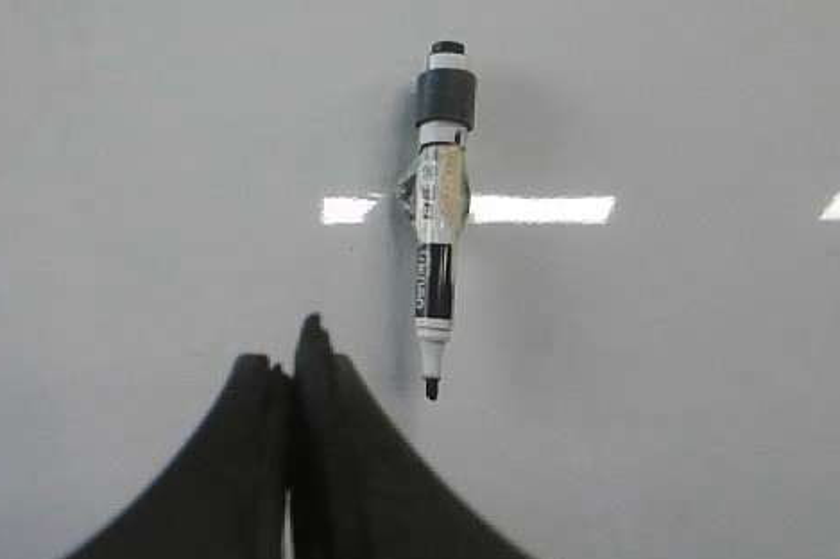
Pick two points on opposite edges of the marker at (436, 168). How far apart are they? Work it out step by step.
Real size ≈ 12.7 cm
Edge pixels: (424, 376), (444, 42)
Size in the image = √((444 − 424)² + (376 − 42)²) = 335 px
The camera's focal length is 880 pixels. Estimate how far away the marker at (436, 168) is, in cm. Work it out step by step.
Distance from the camera = focal length × real size / size in the image = 880 × 12.7 / 335 = 33.4 cm
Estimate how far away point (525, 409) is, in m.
0.355
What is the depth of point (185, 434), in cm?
35.0
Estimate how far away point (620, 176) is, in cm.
36.4
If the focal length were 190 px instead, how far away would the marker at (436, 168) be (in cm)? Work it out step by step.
Distance from the camera = focal length × real size / size in the image = 190 × 12.7 / 335 = 7.2 cm
